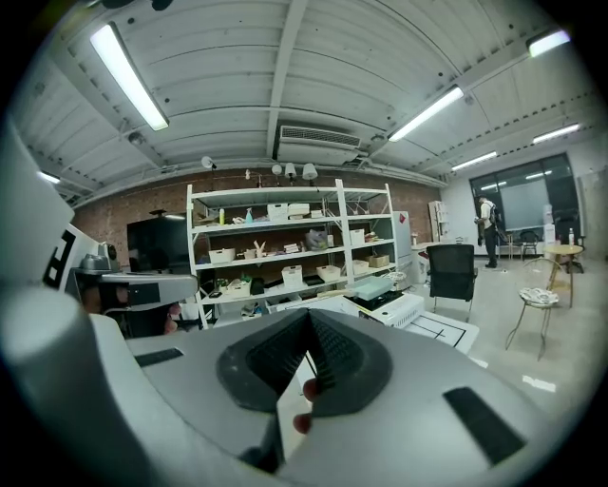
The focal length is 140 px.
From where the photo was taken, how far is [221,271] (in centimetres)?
206.3

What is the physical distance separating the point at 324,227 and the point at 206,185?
2227 mm

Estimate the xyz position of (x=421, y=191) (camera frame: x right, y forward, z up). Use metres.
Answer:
(3.468, 3.583, 1.475)

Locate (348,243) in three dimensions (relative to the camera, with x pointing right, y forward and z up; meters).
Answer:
(0.570, 1.972, -0.056)

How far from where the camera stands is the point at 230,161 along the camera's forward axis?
2.057 m

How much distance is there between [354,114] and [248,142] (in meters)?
1.760

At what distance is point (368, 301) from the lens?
593 mm

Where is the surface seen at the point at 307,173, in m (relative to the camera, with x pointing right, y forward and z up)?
(-0.005, 1.885, 0.922)

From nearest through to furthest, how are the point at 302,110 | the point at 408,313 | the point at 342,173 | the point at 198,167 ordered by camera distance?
the point at 408,313 < the point at 302,110 < the point at 198,167 < the point at 342,173

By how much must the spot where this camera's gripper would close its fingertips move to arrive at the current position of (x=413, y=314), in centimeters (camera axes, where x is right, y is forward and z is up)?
(43.7, 35.9, -24.9)

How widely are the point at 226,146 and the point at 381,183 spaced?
11.023 ft

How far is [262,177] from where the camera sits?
7.692ft

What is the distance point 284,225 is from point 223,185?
1356 millimetres

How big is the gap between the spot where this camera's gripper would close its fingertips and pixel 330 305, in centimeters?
76.1

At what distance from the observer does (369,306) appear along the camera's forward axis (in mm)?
550

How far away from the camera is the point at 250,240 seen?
222.0 cm

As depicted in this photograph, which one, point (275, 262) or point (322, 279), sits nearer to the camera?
point (322, 279)

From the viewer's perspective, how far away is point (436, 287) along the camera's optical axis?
123.9 cm

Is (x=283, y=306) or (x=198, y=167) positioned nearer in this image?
(x=283, y=306)

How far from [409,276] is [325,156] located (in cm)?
292.6

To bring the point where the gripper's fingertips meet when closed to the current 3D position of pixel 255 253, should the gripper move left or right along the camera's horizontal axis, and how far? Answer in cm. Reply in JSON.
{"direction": "left", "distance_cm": 65.9}

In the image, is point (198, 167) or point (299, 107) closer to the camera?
point (299, 107)

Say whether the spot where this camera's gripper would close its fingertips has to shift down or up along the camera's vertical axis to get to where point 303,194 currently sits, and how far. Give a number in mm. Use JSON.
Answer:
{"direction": "up", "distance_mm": 711}

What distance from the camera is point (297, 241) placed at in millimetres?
2437

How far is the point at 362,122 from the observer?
1814 mm

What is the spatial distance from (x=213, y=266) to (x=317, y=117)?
244.1 centimetres

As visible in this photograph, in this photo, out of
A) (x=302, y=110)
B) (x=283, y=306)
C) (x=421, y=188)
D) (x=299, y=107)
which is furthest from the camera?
(x=421, y=188)
